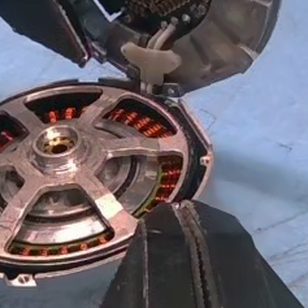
Does pixel (3, 159) or pixel (237, 101) sit farther from the camera?
pixel (237, 101)
For the log: distance between pixel (112, 151) and pixel (182, 155), in centimetres? Roughly is fine.
2
Camera-to-pixel (182, 155) range, in centimetres? Roughly is fine.
16
